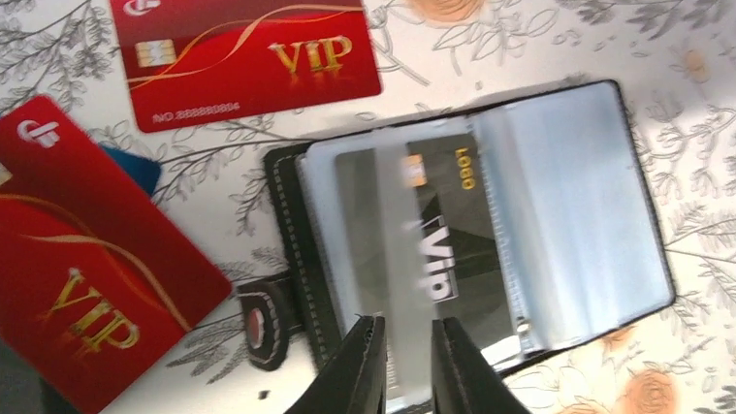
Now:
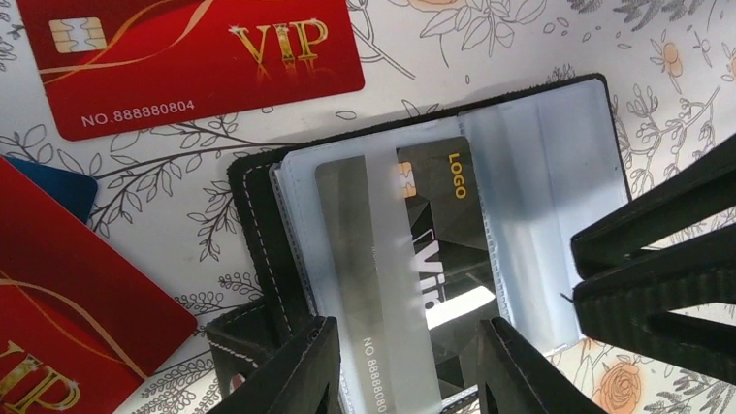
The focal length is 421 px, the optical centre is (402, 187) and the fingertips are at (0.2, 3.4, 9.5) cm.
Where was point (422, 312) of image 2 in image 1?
[430, 293]
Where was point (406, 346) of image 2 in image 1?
[414, 323]
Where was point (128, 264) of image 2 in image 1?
[181, 233]
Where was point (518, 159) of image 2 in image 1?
[525, 155]
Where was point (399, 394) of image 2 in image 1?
[406, 367]
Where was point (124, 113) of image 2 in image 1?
[186, 112]
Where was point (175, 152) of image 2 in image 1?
[222, 144]
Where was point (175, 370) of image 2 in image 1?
[212, 327]
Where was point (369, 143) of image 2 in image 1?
[382, 138]
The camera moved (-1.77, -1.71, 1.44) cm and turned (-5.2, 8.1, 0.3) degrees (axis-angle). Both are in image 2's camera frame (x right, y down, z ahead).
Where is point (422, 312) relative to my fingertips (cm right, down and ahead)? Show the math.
Match in image 1: (430, 293)
Lens distortion: small
Corrected for the turn = (430, 293) rotated by (5.2, -8.1, -0.3) degrees = (371, 253)
Parallax in y = 253 - 312 = -59 px
Pixels from centre = 253 - 187 = 66 px
Depth = (focal length * move down - pixels from centre * move ahead) / parallax = (421 * (-1.71) - 66 * 1.44) / (-59) = (-719.91 - 95.04) / (-59) = -814.95 / (-59) = 13.8 cm
Right of the camera = (x - centre x) * depth / focal length = (422 - 402) * 13.8 / 421 = 0.7 cm
Down from the camera = (y - centre y) * depth / focal length = (312 - 187) * 13.8 / 421 = 4.1 cm
From the fingertips = (right, down, depth) - fingertips = (0.7, 4.1, 13.8) - (0.2, 3.4, 9.5) = (0.5, 0.7, 4.3) cm
Between the fingers? no
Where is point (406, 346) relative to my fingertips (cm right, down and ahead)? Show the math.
Match in image 1: (414, 323)
Lens distortion: small
Corrected for the turn = (414, 323) rotated by (5.2, -8.1, -0.3) degrees = (355, 283)
Parallax in y = 283 - 346 = -63 px
Pixels from centre = 283 - 187 = 96 px
Depth = (focal length * move down - pixels from centre * move ahead) / parallax = (421 * (-1.71) - 96 * 1.44) / (-63) = (-719.91 - 138.24) / (-63) = -858.15 / (-63) = 13.6 cm
Right of the camera = (x - centre x) * depth / focal length = (406 - 402) * 13.6 / 421 = 0.1 cm
Down from the camera = (y - centre y) * depth / focal length = (346 - 187) * 13.6 / 421 = 5.1 cm
From the fingertips = (right, down, depth) - fingertips = (0.1, 5.1, 13.6) - (0.2, 3.4, 9.5) = (-0.1, 1.7, 4.1) cm
Between the fingers? no
